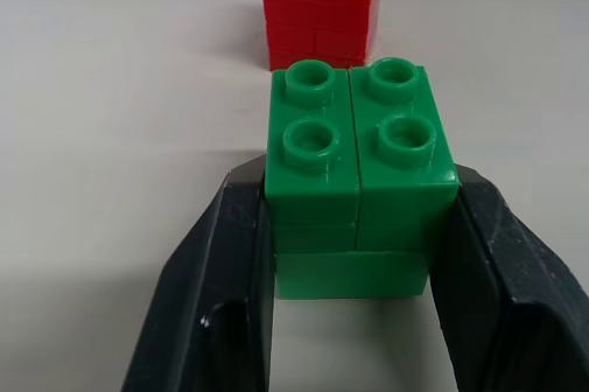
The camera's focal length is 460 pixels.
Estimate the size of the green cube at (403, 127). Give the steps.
True size: about 3.6 cm
Endpoints: (401, 60), (409, 249)
Apparent size = sqrt((409 - 401)^2 + (249 - 60)^2) = 189 px
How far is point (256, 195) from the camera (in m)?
0.073
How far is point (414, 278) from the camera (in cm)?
9.2
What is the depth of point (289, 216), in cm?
7.7
